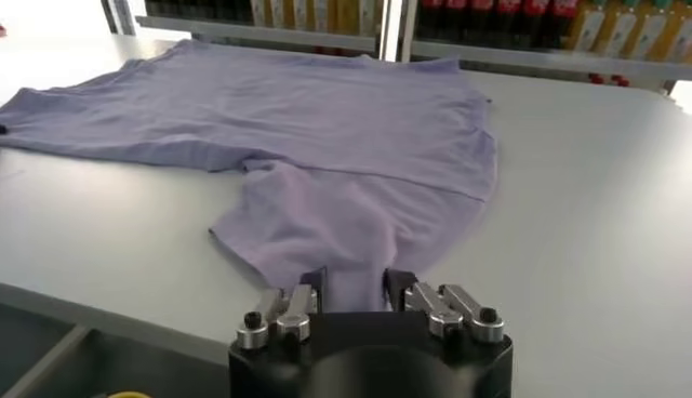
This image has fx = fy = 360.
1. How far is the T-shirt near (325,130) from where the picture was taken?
Looks like 39.2 centimeters.
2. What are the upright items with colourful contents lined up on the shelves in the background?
They are bottles, apparently of drinks or other liquids.
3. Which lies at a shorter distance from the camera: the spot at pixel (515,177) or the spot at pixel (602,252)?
Looks like the spot at pixel (602,252).
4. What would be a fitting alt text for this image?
A robot gripper reaches toward a purple garment spread on a white table, with rows of bottles behind it.
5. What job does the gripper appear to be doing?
It seems to be handling a piece of clothing, perhaps to flatten or fold it.
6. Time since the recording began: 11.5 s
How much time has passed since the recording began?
11.5 seconds
